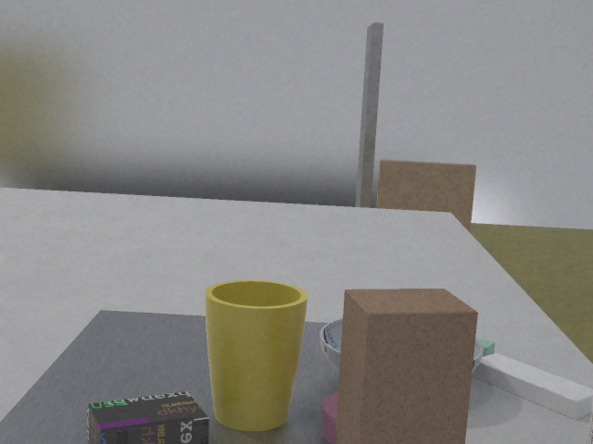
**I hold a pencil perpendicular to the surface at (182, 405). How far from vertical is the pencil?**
Roughly 0 deg

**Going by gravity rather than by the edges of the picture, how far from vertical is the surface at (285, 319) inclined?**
Roughly 3 deg

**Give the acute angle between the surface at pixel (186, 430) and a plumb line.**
Roughly 0 deg

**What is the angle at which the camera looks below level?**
Roughly 11 deg

